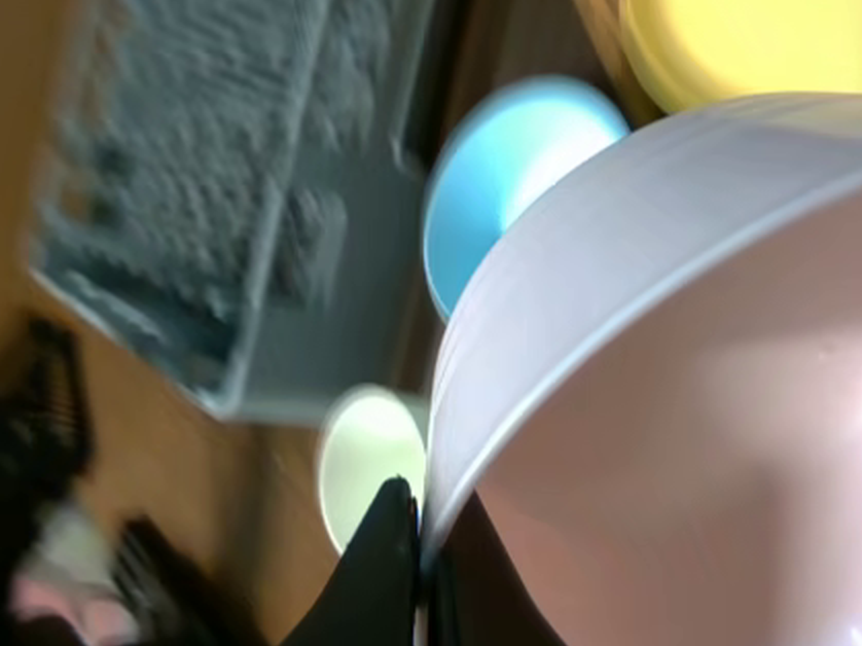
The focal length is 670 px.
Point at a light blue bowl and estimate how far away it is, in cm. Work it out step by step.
Position in the image: (544, 124)
Endpoints: (421, 254), (584, 85)
Size in pixels = √((584 − 421)² + (254 − 85)²) = 235 px
True size ≈ 11.1 cm
Distance = focal length × true size ÷ size in pixels = 670 × 11.1 ÷ 235 = 31.6 cm
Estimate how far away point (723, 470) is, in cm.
14.5
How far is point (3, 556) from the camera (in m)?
0.36
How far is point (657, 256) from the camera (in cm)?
7.3
